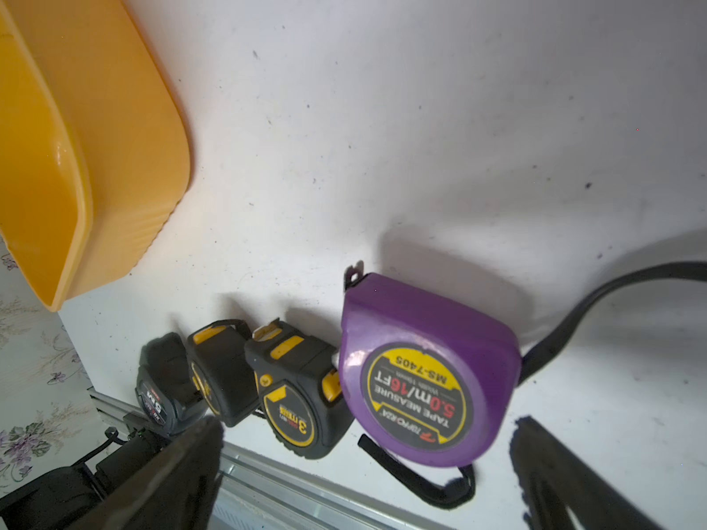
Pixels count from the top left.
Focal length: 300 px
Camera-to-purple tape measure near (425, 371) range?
4.1 inches.
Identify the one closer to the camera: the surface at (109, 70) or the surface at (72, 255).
The surface at (109, 70).
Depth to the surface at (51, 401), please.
22.9 inches.
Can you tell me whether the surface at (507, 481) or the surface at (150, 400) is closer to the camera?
The surface at (507, 481).
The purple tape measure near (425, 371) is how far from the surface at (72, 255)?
8.2 inches.
